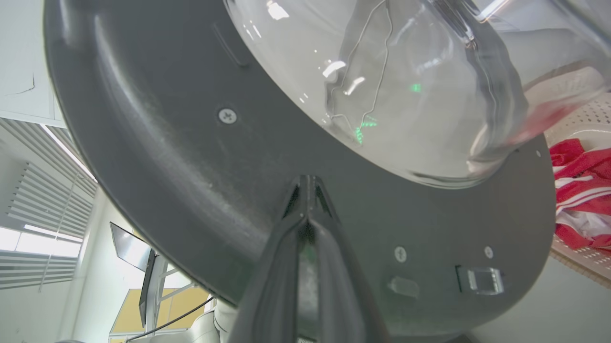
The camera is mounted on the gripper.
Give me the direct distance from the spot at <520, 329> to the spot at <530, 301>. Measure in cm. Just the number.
5.9
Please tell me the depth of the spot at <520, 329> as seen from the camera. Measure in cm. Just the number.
44.1
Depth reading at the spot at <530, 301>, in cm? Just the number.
44.3
